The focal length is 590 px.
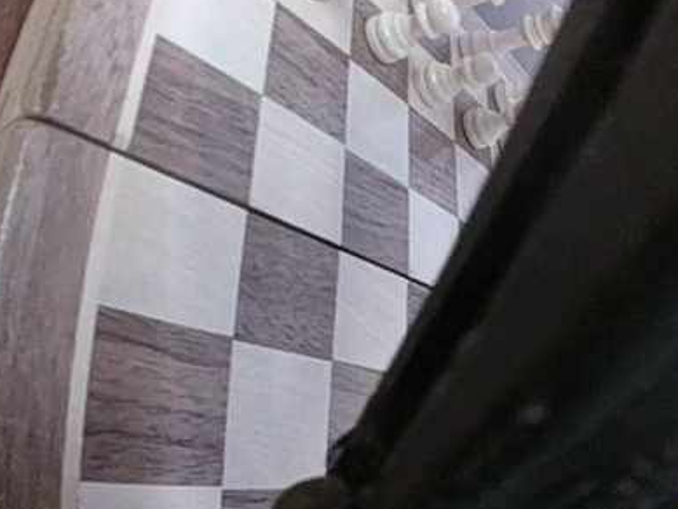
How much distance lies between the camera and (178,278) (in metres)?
0.108

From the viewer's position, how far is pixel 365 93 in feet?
0.553

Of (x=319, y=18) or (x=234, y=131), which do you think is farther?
(x=319, y=18)

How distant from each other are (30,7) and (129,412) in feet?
0.294

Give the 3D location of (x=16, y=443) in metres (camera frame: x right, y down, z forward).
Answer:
(-0.050, 0.028, 0.078)

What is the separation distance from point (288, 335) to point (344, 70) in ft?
0.256

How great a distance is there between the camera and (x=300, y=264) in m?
0.135

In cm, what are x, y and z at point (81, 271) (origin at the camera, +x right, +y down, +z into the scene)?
(-4.3, 0.3, 9.3)

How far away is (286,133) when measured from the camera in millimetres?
139

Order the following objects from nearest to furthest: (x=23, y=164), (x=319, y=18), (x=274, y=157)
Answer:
(x=23, y=164) → (x=274, y=157) → (x=319, y=18)

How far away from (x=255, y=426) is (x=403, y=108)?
4.40 inches

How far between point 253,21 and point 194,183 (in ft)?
0.157

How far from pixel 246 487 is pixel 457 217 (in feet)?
0.403

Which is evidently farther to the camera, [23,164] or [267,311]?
[267,311]

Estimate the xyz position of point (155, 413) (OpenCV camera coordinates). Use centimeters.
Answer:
(-3.3, 2.8, 9.9)

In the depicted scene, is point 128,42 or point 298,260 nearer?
point 128,42

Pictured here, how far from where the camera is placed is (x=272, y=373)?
123mm

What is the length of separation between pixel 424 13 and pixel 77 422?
144 millimetres

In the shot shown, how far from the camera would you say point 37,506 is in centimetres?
7.9

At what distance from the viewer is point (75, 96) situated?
9.6 cm

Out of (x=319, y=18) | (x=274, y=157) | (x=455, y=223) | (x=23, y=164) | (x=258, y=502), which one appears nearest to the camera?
(x=23, y=164)

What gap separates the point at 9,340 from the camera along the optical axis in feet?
0.265

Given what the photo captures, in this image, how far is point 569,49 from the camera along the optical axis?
4.3 cm
